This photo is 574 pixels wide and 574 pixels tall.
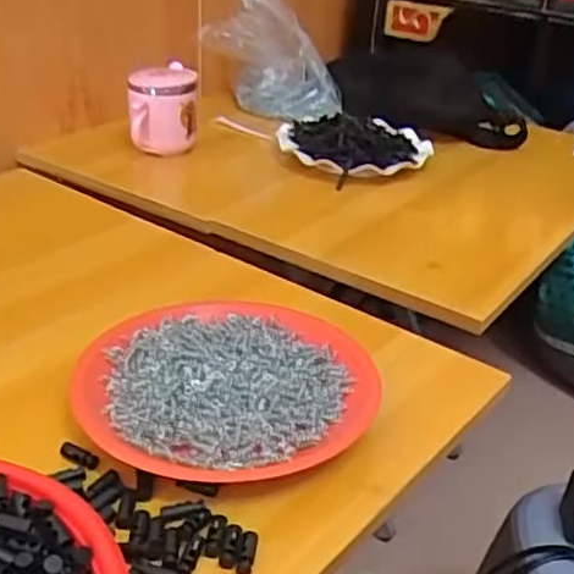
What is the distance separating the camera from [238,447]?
0.463 metres

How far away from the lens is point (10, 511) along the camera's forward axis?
1.255ft

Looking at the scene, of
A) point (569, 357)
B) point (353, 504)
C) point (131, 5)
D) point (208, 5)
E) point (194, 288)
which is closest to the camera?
point (353, 504)

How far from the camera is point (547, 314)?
1.422m

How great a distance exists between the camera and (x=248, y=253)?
0.755 metres

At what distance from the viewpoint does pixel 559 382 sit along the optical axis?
1.322 meters

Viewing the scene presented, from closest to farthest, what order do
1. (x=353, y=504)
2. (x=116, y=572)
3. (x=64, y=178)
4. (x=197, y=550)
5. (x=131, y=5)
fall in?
(x=116, y=572) < (x=197, y=550) < (x=353, y=504) < (x=64, y=178) < (x=131, y=5)

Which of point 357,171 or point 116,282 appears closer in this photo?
point 116,282

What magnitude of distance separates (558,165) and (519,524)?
19.73 inches

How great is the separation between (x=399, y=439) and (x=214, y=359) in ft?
0.443

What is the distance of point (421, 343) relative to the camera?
0.593 m

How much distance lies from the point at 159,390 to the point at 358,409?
0.424 feet

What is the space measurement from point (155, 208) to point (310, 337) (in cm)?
31.4

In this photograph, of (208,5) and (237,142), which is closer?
(237,142)

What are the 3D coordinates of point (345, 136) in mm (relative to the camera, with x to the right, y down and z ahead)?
(70, -179, 921)

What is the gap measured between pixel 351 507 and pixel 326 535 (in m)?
0.028

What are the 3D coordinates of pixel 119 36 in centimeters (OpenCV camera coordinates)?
(-20.8, -31.1, 97.8)

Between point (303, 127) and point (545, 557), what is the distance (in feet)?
1.859

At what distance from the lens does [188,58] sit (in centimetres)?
117.4

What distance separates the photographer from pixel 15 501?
385mm

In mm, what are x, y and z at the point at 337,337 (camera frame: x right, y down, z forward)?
(36, 36, 544)

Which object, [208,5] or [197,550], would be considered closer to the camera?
[197,550]

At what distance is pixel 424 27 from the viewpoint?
1.257 metres
